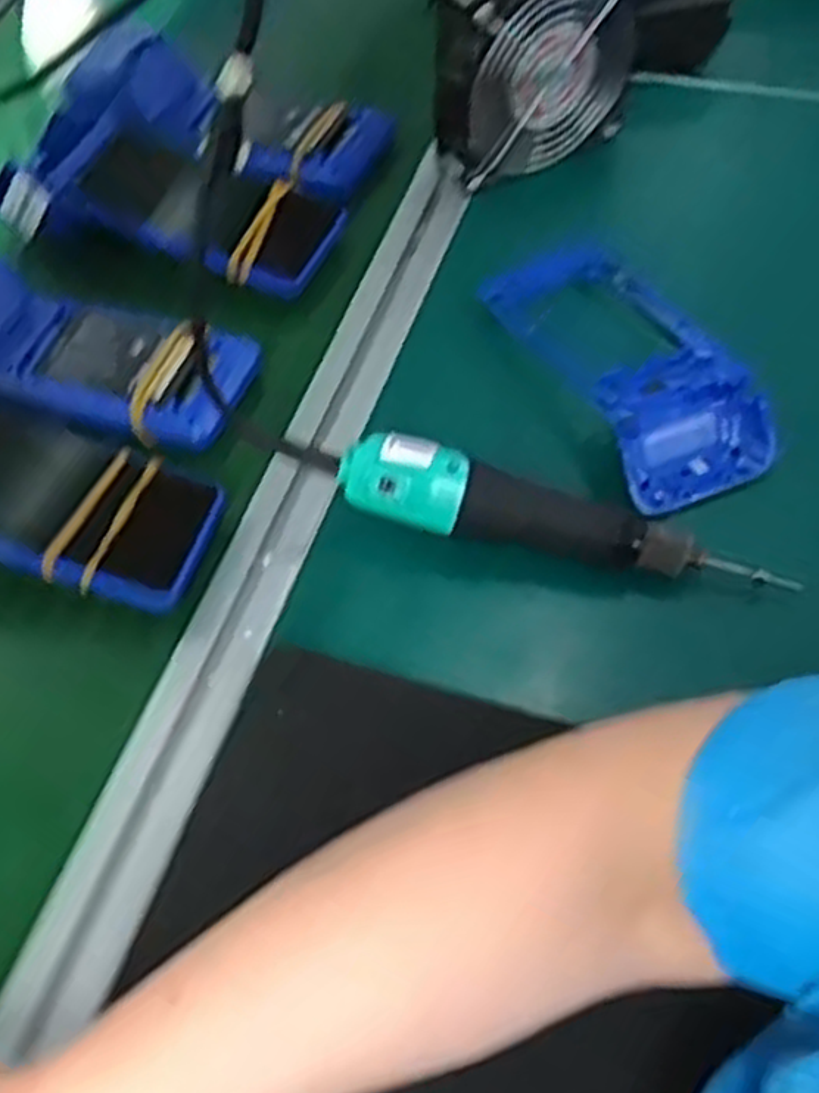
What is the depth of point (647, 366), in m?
0.57
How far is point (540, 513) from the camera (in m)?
0.50
